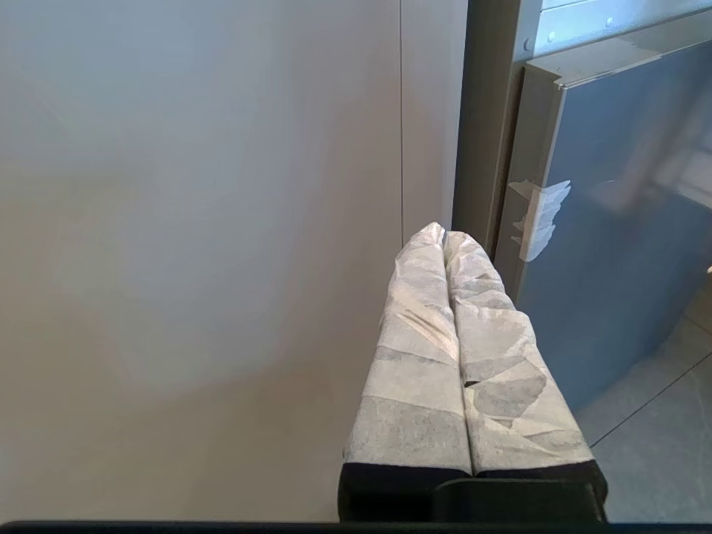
closer to viewer the spot at pixel x=13, y=116 vs the spot at pixel x=500, y=224 = The spot at pixel x=13, y=116.
the spot at pixel x=72, y=172 z-depth = 12 in.
estimated depth of the spot at pixel x=345, y=399 = 25 in.
closest between the spot at pixel x=34, y=221 and the spot at pixel x=624, y=211 = The spot at pixel x=34, y=221.
line length the spot at pixel x=345, y=399 to the spot at pixel x=72, y=172 = 17 in.
distance from the spot at pixel x=13, y=116 to the spot at pixel x=569, y=48 = 17 in.
